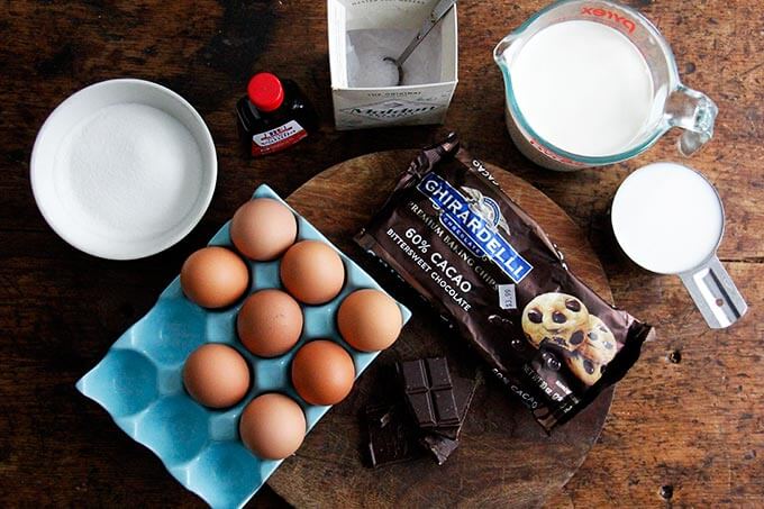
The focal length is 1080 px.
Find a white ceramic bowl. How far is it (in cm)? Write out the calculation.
Pixel: (87, 110)
Endpoints: (73, 245), (165, 88)
Span in pixels = √((165 − 73)² + (245 − 88)²) = 182 px
Real span ≈ 12.4 cm
Distance from the camera = focal length × real span / span in pixels = 1080 × 12.4 / 182 = 73.6 cm
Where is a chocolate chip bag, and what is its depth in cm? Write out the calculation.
Pixel: (502, 283)
Endpoints: (399, 180), (601, 389)
Span in pixels = √((601 − 399)² + (389 − 180)²) = 291 px
Real span ≈ 20.0 cm
Distance from the camera = focal length × real span / span in pixels = 1080 × 20.0 / 291 = 74.2 cm
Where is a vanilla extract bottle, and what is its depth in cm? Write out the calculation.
Pixel: (273, 115)
Endpoints: (247, 153), (296, 83)
Span in pixels = √((296 − 247)² + (153 − 83)²) = 85 px
Real span ≈ 5.8 cm
Distance from the camera = focal length × real span / span in pixels = 1080 × 5.8 / 85 = 73.7 cm
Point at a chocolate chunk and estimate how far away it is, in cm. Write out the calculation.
Pixel: (429, 392)
Endpoints: (417, 360), (443, 425)
Span in pixels = √((443 − 417)² + (425 − 360)²) = 70 px
Real span ≈ 4.8 cm
Distance from the camera = focal length × real span / span in pixels = 1080 × 4.8 / 70 = 74.1 cm
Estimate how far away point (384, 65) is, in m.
0.77
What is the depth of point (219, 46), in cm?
78.9
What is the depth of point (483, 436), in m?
0.75
